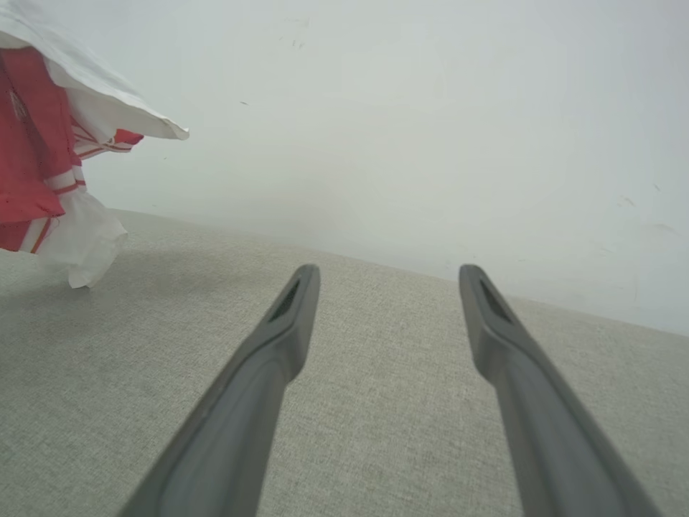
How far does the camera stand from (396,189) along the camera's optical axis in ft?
1.788

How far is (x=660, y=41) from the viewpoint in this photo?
340 mm

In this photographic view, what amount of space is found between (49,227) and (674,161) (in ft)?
2.119

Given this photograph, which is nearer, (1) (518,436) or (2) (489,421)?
(1) (518,436)

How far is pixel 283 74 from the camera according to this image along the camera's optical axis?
1.801ft

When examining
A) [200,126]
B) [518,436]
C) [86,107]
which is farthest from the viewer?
[200,126]

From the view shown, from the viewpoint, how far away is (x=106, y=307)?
0.332 metres

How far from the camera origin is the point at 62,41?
0.236 m

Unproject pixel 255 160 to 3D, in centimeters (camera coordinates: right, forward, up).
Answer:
(-15.4, 63.4, 17.3)

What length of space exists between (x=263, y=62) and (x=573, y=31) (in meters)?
0.436

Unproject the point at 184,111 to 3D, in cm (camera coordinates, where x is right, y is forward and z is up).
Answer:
(-28.6, 65.8, 26.5)

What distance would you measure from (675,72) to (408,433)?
0.485m

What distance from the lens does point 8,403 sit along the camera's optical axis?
0.241 metres

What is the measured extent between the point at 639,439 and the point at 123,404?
1.119 ft

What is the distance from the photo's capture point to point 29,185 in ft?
0.830

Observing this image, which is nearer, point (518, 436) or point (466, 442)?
point (518, 436)

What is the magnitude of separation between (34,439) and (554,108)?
0.573 meters

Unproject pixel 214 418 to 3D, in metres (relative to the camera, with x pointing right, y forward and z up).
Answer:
(-0.023, 0.066, -0.029)

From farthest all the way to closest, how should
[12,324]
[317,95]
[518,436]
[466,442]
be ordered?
[317,95] → [12,324] → [466,442] → [518,436]

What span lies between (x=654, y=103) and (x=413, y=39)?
30.9cm

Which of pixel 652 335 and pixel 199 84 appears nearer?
pixel 652 335

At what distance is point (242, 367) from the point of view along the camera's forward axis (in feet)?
0.252

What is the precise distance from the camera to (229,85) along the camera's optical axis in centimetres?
59.8
